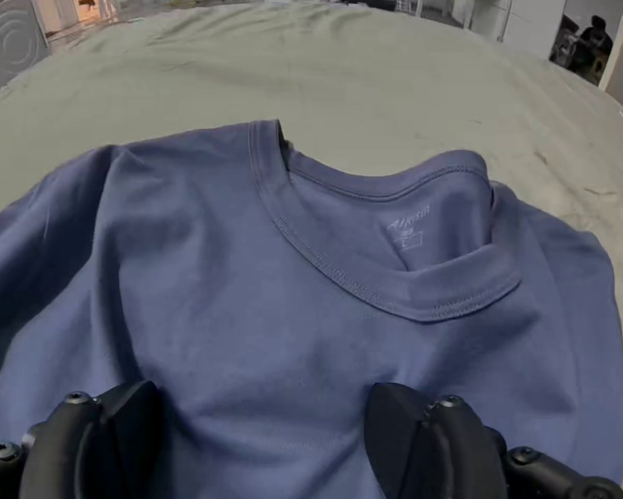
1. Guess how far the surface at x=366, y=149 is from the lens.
about 18.3 cm
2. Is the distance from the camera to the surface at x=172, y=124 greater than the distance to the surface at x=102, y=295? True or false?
true
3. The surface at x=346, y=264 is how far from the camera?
about 15.6 cm
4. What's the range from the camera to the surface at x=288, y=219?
about 16.9 cm
